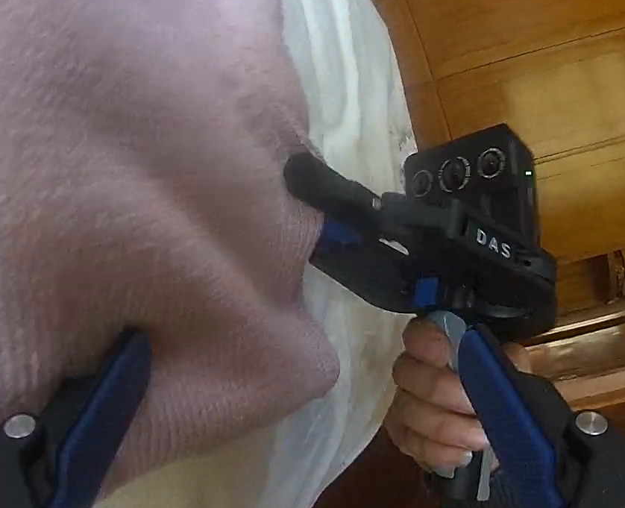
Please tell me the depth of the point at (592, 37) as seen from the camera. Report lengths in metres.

1.267

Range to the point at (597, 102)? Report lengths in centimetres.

131.8

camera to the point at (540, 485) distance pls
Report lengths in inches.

2.6

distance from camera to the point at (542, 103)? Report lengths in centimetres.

140.8

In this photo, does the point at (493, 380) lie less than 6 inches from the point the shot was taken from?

yes

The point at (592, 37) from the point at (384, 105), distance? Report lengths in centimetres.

126.0

